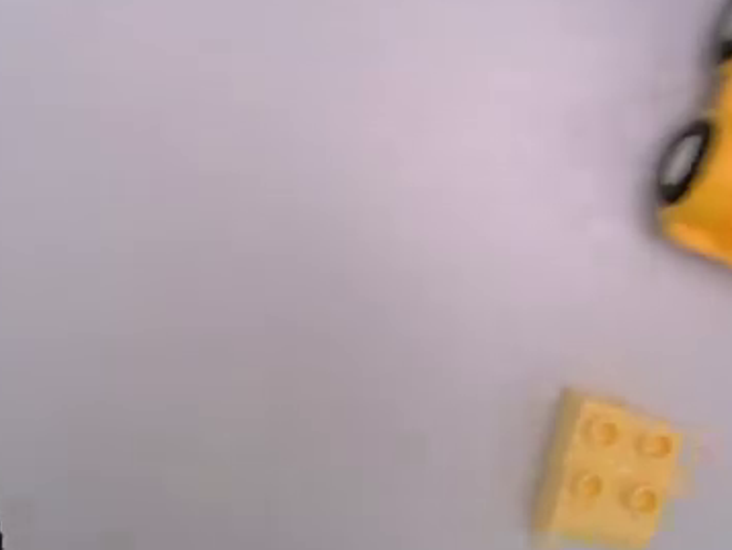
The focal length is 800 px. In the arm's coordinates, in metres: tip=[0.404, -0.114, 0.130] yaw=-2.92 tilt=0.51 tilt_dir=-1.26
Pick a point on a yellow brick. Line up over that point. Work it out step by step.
Yellow brick: pixel (612, 468)
Spot straight below the gripper: (408, 347)
Error right in the picture ≈ 0.060 m
Error up in the picture ≈ -0.034 m
Picture right, in the arm's axes = (cos(yaw), sin(yaw)) = (cos(-2.92), sin(-2.92)) = (-0.976, -0.220)
Picture up, in the arm's axes = (-sin(yaw), cos(yaw)) = (0.220, -0.976)
Move = error right × picture right + error up × picture up = 0.060 × (-0.976, -0.220) + (-0.034) × (0.220, -0.976) = (-0.066, 0.020) m
Goal = tip + move = (0.404, -0.114) + (-0.066, 0.020) = (0.338, -0.094) m
Distance to move = √((-0.066)² + 0.020²) = 0.069 m
Lined up to begin with (within 0.02 m)? 0.069 ≥ 0.02, so no
